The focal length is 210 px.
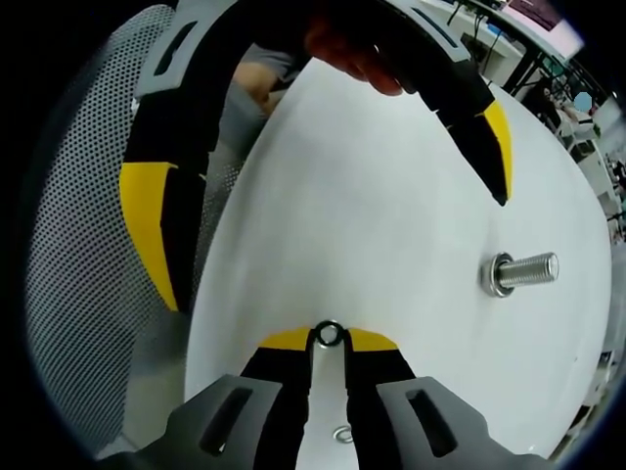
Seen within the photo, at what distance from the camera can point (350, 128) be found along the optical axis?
0.156 meters

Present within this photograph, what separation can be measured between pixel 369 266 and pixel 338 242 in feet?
0.083

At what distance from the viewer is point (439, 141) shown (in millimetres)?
154

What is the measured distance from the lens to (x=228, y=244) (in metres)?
0.135

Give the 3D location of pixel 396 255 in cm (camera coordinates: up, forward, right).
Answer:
(-1.0, 13.1, 5.1)

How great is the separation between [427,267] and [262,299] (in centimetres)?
11.3

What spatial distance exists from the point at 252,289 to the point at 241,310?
0.056 ft

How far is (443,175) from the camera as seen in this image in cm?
14.5

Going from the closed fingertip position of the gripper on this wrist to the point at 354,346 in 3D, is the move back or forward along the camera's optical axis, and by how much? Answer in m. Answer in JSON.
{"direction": "back", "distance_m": 0.037}

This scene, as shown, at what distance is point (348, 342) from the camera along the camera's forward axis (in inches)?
3.82

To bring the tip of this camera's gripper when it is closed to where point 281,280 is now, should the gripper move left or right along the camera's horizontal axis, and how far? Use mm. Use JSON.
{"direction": "left", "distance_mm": 29}

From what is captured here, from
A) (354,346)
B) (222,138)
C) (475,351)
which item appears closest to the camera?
(354,346)

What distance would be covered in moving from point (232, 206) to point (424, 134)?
6.94 inches

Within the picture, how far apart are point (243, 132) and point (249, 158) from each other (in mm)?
32

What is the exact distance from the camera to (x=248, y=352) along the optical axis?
0.118m

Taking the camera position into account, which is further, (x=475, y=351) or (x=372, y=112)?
(x=372, y=112)

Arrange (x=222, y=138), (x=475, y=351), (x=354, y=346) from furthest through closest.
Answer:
(x=222, y=138), (x=475, y=351), (x=354, y=346)

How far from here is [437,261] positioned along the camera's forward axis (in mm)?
130

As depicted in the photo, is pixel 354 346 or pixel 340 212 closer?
pixel 354 346

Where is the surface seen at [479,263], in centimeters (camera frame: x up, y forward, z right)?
(-1.9, 12.8, 12.7)

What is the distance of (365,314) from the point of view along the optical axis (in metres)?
0.123

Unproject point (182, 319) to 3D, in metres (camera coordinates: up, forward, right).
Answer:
(-0.060, 0.123, -0.103)

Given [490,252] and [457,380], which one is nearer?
[457,380]

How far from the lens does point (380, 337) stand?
0.093 metres

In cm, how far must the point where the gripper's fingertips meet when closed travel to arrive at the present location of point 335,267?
4.5

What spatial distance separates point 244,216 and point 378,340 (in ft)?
0.379

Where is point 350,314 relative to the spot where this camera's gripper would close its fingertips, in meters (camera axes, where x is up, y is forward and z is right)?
(0.015, -0.002, 0.015)
